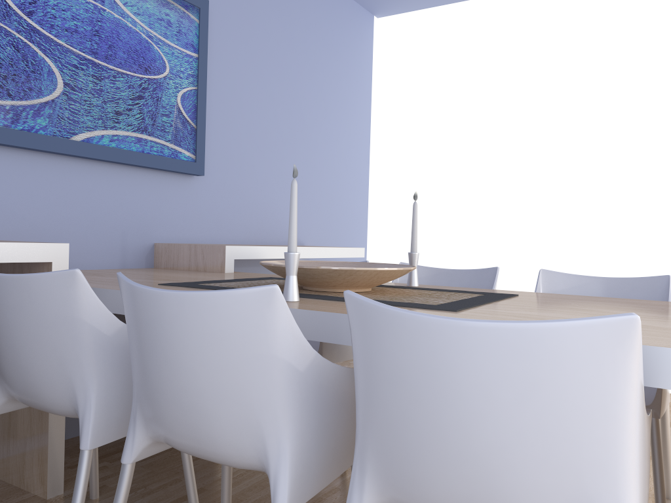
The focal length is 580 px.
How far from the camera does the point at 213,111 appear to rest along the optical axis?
10.3ft

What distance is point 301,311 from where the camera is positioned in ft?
4.27

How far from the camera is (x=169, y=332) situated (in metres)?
1.11

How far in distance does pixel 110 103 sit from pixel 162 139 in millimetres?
314

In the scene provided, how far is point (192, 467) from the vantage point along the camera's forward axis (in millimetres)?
1658

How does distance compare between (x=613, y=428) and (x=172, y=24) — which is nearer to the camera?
(x=613, y=428)

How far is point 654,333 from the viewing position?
109 cm

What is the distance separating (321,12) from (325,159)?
1002 mm

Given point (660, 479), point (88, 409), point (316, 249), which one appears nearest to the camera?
point (88, 409)

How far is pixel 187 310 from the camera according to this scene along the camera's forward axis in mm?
1082

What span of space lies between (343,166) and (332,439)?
330cm

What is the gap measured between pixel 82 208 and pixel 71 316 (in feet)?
4.16

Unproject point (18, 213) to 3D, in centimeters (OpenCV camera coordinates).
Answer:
(-123, -15, 225)

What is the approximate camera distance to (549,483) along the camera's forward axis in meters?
0.80

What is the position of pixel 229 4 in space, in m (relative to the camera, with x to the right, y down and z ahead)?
(-0.59, -1.37, 3.23)

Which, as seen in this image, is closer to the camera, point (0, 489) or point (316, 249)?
point (0, 489)

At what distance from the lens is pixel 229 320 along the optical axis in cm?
106

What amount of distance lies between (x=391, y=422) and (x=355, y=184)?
3669 millimetres

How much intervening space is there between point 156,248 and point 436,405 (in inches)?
88.2

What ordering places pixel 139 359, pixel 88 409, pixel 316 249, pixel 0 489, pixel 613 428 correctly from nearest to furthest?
pixel 613 428
pixel 139 359
pixel 88 409
pixel 0 489
pixel 316 249

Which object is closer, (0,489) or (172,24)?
(0,489)

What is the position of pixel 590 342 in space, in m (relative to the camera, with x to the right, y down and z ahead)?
(0.33, 0.12, 0.75)

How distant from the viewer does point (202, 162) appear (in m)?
2.99
